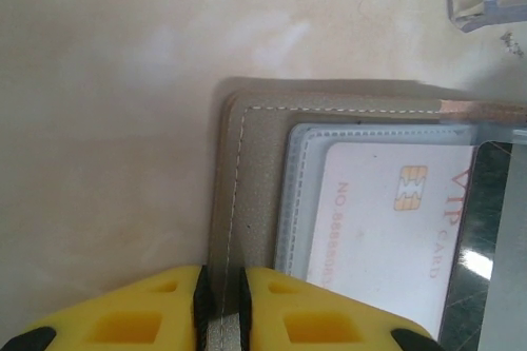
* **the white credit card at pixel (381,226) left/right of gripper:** right
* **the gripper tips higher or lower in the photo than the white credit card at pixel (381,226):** lower
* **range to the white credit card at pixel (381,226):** 4 inches
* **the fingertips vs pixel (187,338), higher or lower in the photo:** higher
